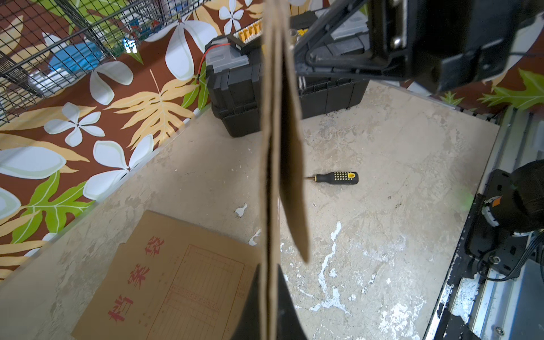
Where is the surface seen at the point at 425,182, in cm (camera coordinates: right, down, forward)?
(34.5, 3.2, 42.2)

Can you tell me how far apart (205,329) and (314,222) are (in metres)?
0.274

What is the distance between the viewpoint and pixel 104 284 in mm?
401

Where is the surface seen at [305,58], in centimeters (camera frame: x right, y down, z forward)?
(2.5, -7.2, 13.5)

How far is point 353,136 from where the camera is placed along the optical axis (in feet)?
1.661

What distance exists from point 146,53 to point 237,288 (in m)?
0.552

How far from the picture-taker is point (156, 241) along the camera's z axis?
432 millimetres

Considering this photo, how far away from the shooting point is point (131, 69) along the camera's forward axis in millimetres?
466

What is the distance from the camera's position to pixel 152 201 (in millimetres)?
493

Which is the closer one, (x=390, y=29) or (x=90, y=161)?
(x=390, y=29)

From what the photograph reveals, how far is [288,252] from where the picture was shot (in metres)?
0.390

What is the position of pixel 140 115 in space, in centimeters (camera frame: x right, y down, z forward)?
(-36.3, -13.4, 53.1)

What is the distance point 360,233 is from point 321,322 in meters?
0.169

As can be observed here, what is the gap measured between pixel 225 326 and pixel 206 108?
0.582 metres

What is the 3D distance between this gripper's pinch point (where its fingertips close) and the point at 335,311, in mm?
325

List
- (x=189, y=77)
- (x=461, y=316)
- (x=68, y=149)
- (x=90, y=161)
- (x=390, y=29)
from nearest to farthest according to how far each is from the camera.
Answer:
1. (x=390, y=29)
2. (x=461, y=316)
3. (x=68, y=149)
4. (x=90, y=161)
5. (x=189, y=77)

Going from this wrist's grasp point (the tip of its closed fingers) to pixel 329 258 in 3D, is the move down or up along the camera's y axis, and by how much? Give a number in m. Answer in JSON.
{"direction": "down", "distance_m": 0.118}

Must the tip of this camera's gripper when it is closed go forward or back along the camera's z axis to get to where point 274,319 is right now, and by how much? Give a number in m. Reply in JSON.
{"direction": "back", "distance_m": 0.033}

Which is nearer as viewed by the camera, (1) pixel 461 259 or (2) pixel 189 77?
(1) pixel 461 259

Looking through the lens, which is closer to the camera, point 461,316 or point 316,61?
point 316,61

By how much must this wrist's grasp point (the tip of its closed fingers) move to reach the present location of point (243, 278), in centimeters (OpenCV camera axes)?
(-5.2, 15.3, 27.6)

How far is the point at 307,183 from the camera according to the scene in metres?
0.458

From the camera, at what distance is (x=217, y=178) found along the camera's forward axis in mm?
501

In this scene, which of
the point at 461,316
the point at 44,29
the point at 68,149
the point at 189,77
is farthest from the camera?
the point at 189,77

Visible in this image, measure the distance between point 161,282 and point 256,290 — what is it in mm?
418

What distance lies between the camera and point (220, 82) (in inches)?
16.28

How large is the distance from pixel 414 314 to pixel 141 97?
2.433ft
